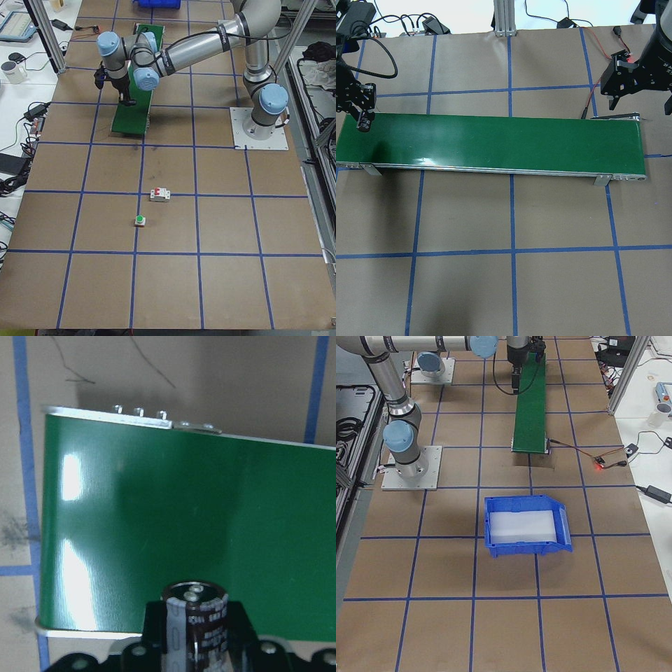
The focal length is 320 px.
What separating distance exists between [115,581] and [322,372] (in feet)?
0.78

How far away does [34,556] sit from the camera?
296 mm

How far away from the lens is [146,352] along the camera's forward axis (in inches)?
10.14

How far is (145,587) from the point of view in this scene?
0.761ft

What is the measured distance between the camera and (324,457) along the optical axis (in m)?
0.22

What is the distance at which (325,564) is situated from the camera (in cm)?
24.1

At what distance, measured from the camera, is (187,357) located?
0.26 meters

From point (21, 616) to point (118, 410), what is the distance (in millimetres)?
215

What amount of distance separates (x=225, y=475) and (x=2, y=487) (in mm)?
190

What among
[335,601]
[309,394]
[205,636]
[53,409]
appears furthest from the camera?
[309,394]

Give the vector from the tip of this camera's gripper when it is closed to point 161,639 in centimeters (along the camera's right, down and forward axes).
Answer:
(-1.5, 0.0, -2.2)

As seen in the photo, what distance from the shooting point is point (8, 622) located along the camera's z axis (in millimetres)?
313

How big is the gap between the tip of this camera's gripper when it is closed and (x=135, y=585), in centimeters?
7.9

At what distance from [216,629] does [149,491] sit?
0.344 ft

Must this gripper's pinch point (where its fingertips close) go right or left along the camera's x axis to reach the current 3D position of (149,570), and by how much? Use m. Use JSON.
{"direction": "left", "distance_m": 0.025}

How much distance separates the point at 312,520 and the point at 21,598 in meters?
0.27

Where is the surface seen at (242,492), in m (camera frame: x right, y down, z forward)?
(0.051, -0.007, 0.223)

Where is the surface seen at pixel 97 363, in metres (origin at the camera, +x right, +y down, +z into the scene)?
(-0.056, -0.111, 0.257)

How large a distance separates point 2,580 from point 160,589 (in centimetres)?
16.3

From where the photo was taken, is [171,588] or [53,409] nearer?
[171,588]

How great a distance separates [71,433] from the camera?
0.20 metres

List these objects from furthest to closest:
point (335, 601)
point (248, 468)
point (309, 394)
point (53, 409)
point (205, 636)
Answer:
1. point (309, 394)
2. point (335, 601)
3. point (248, 468)
4. point (53, 409)
5. point (205, 636)

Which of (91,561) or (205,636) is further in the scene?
(91,561)

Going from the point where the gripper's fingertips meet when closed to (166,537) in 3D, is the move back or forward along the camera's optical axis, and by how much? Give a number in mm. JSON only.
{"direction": "forward", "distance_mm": 65}

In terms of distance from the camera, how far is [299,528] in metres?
0.23

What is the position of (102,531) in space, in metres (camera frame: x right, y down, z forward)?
(-0.045, 0.019, 0.220)

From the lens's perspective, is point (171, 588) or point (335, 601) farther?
point (335, 601)
